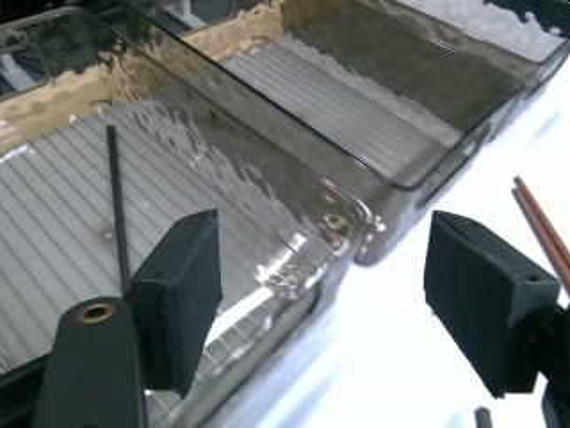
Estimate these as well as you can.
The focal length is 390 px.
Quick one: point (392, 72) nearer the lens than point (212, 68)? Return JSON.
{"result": false}
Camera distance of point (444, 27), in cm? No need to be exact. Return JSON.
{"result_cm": 30}
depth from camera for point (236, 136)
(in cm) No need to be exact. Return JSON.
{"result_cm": 22}
